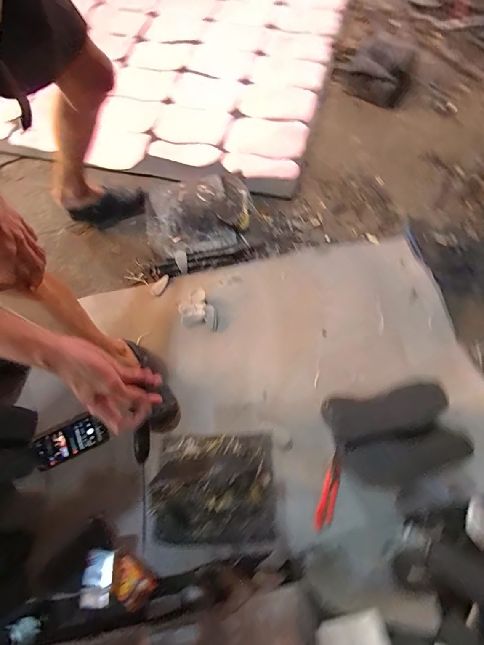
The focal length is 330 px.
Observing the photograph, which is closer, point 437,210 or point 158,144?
point 437,210

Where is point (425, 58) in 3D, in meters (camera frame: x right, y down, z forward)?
(0.787, -1.132, 1.394)

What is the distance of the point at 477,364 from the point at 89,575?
103.8cm

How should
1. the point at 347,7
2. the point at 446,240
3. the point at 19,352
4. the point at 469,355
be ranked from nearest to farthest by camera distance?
1. the point at 19,352
2. the point at 469,355
3. the point at 446,240
4. the point at 347,7

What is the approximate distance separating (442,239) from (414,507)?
76.1 centimetres

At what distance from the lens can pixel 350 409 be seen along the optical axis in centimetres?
75.7

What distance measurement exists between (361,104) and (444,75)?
406 mm

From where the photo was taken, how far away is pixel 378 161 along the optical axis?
113.4 cm

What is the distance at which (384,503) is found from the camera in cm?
73.1

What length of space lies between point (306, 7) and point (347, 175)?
1.098 metres

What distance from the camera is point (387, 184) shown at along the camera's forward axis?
1098 millimetres

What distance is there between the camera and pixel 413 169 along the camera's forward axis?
3.710 ft

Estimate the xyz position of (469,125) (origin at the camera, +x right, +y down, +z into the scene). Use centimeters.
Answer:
(89.7, -77.6, 128.0)

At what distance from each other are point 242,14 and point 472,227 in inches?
58.80

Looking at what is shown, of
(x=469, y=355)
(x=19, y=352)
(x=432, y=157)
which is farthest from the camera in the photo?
(x=432, y=157)

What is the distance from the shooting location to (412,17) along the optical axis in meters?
1.475

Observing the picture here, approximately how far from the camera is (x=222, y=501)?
1.981 feet

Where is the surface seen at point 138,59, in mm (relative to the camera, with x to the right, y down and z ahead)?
(-466, -1181, 1463)

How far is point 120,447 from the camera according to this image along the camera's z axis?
2.543ft

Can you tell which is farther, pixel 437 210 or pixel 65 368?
pixel 437 210

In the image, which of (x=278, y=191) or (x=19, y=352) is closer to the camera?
(x=19, y=352)

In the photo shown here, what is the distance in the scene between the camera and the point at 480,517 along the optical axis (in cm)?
67.5

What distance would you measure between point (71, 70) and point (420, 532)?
116.5 centimetres
